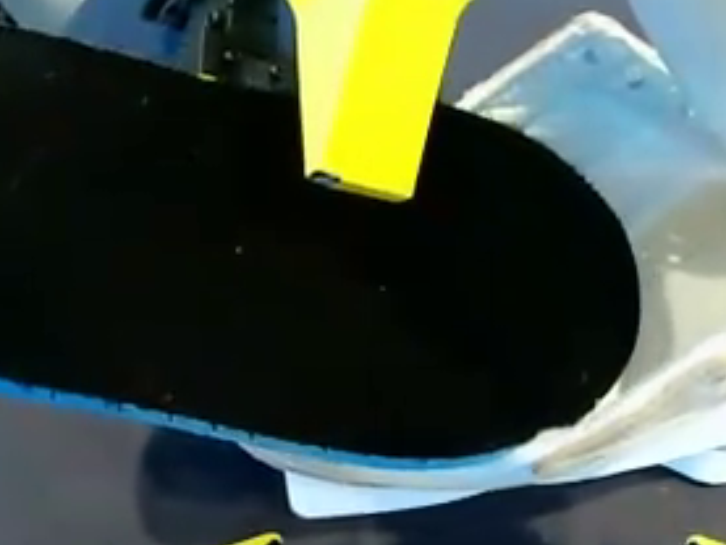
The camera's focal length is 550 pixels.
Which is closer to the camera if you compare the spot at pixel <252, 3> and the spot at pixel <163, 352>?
the spot at pixel <163, 352>
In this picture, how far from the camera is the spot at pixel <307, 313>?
8.2 cm
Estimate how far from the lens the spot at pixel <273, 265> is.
8.0 cm
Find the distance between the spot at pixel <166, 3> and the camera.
14.8 cm
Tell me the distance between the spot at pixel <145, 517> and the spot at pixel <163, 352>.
17.3 cm
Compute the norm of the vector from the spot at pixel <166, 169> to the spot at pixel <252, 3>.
7.3 cm
